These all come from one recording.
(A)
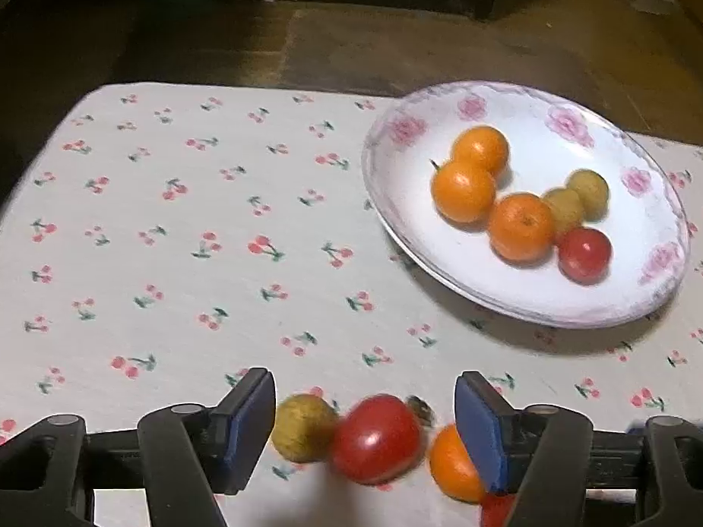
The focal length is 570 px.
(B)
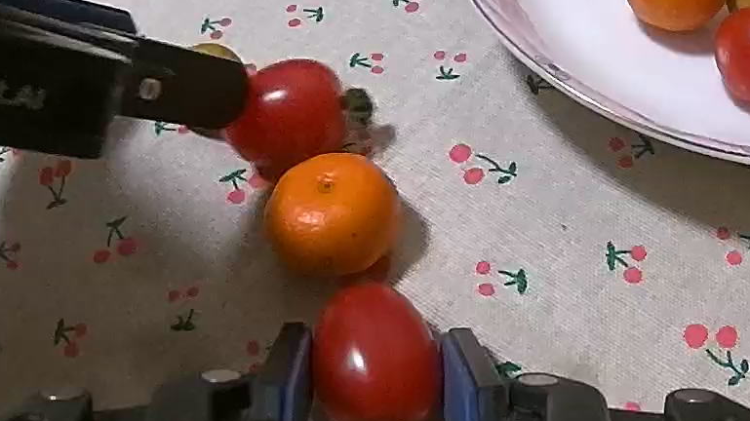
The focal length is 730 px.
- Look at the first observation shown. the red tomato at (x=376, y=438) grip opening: 3cm.
